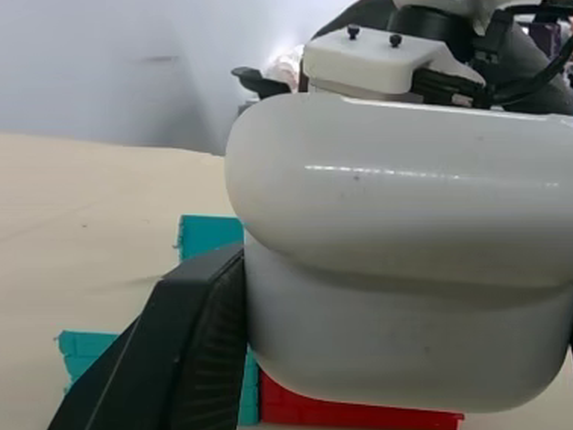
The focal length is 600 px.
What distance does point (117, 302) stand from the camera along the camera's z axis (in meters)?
0.342

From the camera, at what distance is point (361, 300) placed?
0.271 feet

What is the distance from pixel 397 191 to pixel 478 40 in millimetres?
241

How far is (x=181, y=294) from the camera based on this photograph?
0.078 metres

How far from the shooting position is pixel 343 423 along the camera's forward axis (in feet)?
0.732

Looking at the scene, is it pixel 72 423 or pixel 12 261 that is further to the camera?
pixel 12 261

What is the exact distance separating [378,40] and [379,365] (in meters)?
0.205

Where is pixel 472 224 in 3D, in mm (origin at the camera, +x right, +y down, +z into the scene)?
(23, 1, 71)

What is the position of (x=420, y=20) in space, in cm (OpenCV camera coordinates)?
(6.2, -9.1, 27.0)

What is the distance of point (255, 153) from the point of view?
0.256 feet

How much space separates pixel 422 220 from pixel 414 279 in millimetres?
12

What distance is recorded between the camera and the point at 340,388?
0.089m

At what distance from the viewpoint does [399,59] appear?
241mm

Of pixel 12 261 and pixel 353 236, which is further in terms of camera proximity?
pixel 12 261

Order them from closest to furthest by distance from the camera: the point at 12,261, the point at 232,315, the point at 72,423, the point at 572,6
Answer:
1. the point at 72,423
2. the point at 232,315
3. the point at 572,6
4. the point at 12,261

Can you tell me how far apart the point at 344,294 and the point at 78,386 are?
0.035 m

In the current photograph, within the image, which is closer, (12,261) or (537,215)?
(537,215)

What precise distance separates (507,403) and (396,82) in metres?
0.176

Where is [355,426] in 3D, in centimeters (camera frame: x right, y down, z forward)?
(2.6, 8.2, 22.4)

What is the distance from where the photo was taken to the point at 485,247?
0.072 meters

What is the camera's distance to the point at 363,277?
8.1cm

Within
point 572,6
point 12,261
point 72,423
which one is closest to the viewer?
point 72,423

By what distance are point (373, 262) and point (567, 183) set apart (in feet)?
0.087
